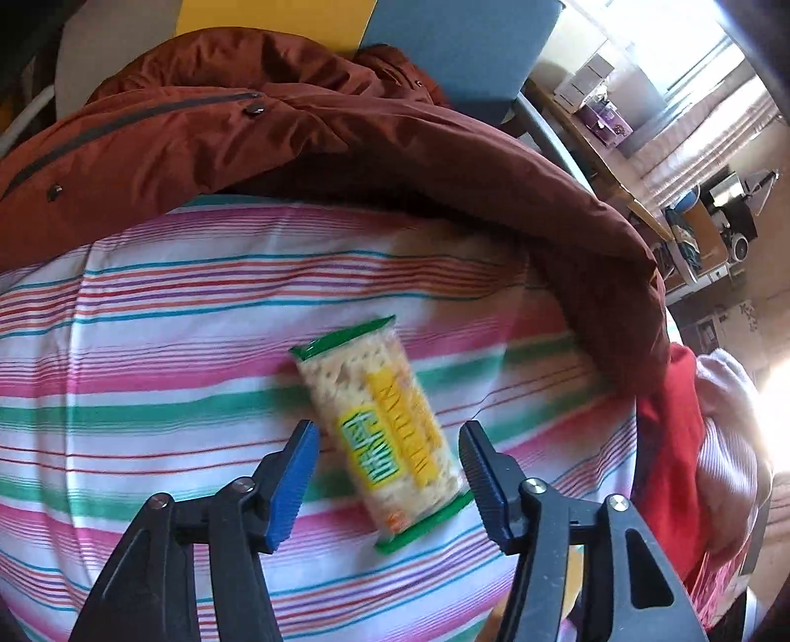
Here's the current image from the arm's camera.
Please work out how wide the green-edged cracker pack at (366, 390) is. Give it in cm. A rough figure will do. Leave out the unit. 5
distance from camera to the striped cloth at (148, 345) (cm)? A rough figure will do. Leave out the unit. 11
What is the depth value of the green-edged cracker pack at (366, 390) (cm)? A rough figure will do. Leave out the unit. 13
